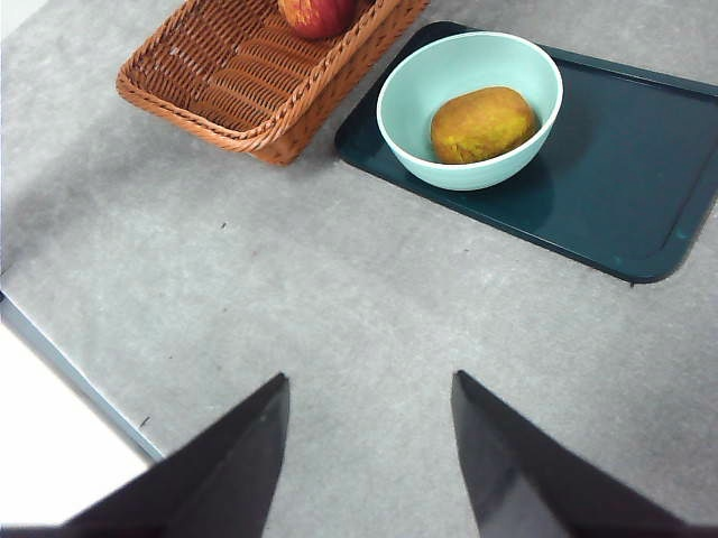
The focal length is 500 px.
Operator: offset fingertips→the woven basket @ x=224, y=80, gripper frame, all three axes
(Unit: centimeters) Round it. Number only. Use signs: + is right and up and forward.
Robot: [-14, 6, 42]
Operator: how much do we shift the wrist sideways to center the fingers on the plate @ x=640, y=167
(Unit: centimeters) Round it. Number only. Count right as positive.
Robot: 18
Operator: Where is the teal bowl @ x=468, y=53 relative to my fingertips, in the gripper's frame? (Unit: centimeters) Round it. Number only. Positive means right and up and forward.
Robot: [7, 8, 30]
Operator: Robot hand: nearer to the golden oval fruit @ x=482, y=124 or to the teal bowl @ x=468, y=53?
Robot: golden oval fruit
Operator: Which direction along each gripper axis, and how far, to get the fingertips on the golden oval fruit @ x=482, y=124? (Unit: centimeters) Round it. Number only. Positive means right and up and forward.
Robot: [8, 4, 24]
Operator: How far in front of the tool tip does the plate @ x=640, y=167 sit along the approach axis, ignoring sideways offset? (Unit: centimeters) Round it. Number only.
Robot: 24
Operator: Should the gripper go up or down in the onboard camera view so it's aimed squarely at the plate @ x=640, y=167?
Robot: up
